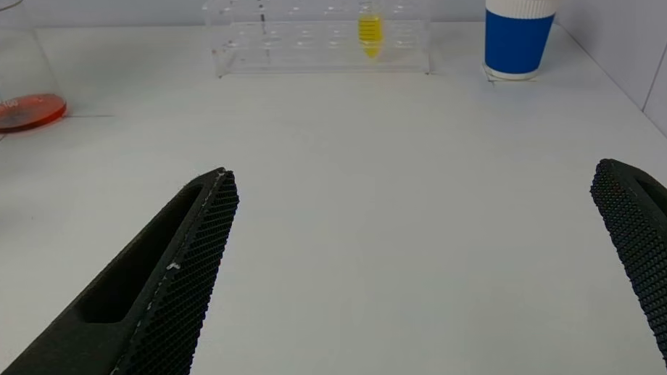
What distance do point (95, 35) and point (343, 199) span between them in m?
0.509

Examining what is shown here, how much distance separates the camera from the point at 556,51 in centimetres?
54.6

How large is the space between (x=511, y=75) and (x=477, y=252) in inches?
10.57

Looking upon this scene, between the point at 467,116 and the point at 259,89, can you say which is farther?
the point at 259,89

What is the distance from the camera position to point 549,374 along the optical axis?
0.221m

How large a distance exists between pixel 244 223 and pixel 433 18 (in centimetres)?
46.5

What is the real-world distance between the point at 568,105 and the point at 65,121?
48.2cm

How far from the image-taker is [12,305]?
0.288 m

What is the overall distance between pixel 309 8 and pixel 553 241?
49.7cm

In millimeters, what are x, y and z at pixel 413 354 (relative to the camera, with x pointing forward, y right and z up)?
(238, 42, -86)

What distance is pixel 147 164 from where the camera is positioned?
402 mm

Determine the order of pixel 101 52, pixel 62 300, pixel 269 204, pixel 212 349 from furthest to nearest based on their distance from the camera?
1. pixel 101 52
2. pixel 269 204
3. pixel 62 300
4. pixel 212 349

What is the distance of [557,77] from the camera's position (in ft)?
1.610

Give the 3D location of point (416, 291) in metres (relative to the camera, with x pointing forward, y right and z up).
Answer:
(0.271, 0.049, -0.061)

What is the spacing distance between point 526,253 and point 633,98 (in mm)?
261

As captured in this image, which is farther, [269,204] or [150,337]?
[269,204]

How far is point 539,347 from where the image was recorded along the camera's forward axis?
0.766ft

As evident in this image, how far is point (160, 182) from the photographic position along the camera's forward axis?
37.9 centimetres

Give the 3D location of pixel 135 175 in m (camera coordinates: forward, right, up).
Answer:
(0.389, -0.155, 0.009)

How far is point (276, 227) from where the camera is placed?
0.326 meters

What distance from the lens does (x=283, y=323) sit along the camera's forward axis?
26.1 cm

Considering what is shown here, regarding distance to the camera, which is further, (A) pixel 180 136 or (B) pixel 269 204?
(A) pixel 180 136

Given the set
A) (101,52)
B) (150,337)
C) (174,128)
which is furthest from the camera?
(101,52)
